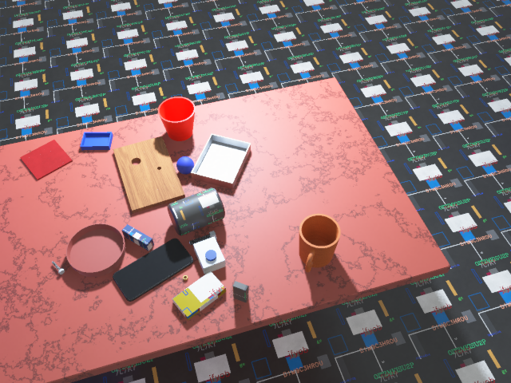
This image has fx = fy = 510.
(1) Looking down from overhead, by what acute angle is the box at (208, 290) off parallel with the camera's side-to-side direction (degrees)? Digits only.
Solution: 41
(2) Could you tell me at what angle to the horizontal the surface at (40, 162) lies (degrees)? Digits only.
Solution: 0
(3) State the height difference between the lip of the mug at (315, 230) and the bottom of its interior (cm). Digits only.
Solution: 8.6
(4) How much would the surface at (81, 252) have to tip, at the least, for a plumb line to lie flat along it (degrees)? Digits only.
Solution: 90
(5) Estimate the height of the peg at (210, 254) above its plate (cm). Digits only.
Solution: 0.7
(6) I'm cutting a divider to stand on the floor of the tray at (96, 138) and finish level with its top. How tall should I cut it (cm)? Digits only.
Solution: 1.1
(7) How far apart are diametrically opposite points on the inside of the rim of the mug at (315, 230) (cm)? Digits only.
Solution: 7.5
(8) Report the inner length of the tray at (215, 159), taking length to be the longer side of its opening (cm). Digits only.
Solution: 13.0
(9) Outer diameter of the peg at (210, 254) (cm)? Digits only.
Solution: 2.4
